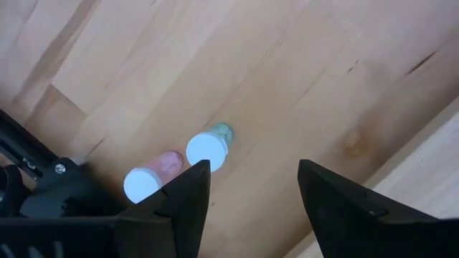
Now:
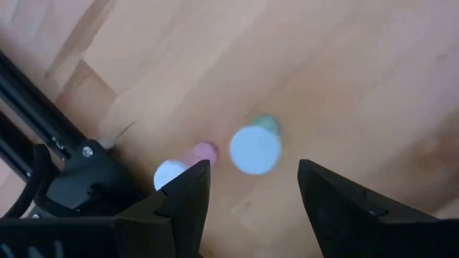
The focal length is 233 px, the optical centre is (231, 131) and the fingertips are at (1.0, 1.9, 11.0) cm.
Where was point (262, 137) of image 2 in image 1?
[211, 141]
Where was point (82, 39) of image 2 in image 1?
[50, 65]
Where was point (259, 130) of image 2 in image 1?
[208, 136]
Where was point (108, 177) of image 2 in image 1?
[82, 191]
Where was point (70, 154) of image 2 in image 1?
[42, 172]
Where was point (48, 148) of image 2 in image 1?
[19, 169]
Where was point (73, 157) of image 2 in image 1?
[45, 175]
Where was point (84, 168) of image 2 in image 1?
[57, 184]
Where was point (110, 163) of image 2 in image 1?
[84, 177]
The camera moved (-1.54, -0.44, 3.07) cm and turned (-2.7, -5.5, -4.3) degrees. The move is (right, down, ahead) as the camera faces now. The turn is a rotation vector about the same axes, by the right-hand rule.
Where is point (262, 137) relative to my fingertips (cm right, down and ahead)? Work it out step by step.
Same point in image 1: (211, 141)
Lens distortion: small
With the camera's turn undone = (211, 141) rotated by (2.7, 5.5, 4.3) degrees = (233, 129)
Parallax in x = 233 - 262 = -29 px
Pixels from centre = 233 - 231 = 2 px
Depth = (focal length · move right - pixels from centre · move ahead) / parallax = (233 · (-1.54) - 2 · 3.07) / (-29) = (-358.82 - 6.14) / (-29) = -364.96 / (-29) = 12.6 cm
Right of the camera = (x - centre x) · depth / focal length = (262 - 231) · 12.6 / 233 = 1.7 cm
Down from the camera = (y - centre y) · depth / focal length = (137 - 131) · 12.6 / 233 = 0.3 cm
From the fingertips = (right, down, depth) - fingertips = (1.7, 0.3, 12.6) - (1.0, 1.9, 11.0) = (0.7, -1.6, 1.6) cm
Between the fingers? no
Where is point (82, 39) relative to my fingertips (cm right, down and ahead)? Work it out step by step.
Same point in image 1: (50, 65)
Lens distortion: small
With the camera's turn undone = (50, 65) rotated by (2.7, 5.5, 4.3) degrees = (86, 46)
Parallax in y = 46 - 39 = 7 px, too small to triangulate
Estimated depth ≈ 20.6 cm
Right of the camera ≈ -13.4 cm
Down from the camera ≈ -8.3 cm
From the fingertips = (right, down, depth) - fingertips = (-13.4, -8.3, 20.6) - (1.0, 1.9, 11.0) = (-14.4, -10.2, 9.6) cm
Between the fingers? no
